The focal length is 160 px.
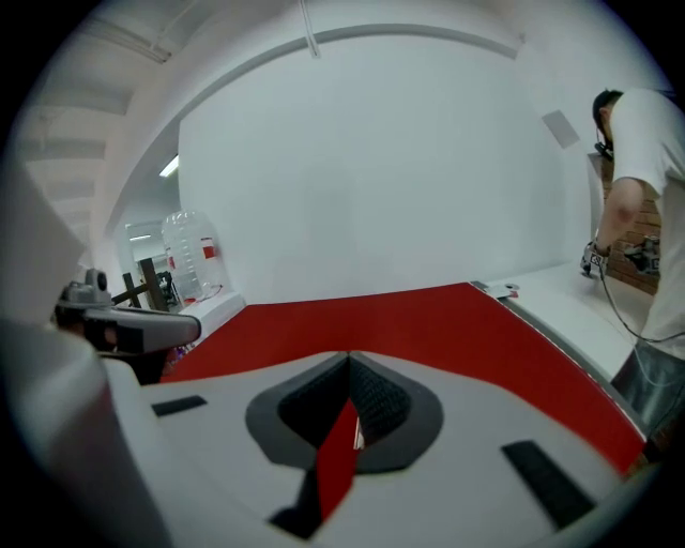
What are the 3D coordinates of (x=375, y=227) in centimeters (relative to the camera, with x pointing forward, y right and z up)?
(64.5, 12.0, 18.6)

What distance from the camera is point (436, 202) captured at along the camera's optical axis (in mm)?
585

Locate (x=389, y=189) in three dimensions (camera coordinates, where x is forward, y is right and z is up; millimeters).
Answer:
(595, 172, 331)

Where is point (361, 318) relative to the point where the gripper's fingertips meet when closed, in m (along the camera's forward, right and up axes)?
(0.456, 0.062, -0.110)

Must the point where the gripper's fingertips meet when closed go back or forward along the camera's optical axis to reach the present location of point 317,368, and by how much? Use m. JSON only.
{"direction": "back", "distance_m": 0.024}

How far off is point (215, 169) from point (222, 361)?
3.001 feet

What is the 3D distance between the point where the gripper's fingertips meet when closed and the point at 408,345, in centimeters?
36.6

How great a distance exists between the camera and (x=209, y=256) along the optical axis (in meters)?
0.650

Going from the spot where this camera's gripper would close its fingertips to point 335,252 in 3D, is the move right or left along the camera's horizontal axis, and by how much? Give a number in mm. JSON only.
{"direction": "left", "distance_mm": 38}

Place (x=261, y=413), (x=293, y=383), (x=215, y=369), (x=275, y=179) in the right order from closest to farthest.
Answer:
1. (x=261, y=413)
2. (x=293, y=383)
3. (x=215, y=369)
4. (x=275, y=179)

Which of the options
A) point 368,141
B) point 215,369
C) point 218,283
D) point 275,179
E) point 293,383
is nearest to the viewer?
point 293,383

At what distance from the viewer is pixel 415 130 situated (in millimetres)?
506

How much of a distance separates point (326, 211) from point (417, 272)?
1.543 ft

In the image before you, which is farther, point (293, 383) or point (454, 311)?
point (454, 311)

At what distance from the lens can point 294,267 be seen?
0.734m

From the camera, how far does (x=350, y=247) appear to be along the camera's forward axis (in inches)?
26.78

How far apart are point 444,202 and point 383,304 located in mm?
492

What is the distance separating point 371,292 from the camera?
2.382 ft

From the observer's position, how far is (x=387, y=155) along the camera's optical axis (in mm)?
555

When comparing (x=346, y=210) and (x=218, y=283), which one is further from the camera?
(x=218, y=283)

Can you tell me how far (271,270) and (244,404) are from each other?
2.580 ft

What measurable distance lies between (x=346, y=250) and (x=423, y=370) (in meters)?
0.629

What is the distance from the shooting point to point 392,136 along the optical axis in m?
0.529

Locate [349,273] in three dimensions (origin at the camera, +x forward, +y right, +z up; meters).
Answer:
(0.713, 0.016, -0.004)

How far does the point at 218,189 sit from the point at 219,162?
15.3 centimetres

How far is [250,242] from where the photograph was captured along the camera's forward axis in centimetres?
72.5
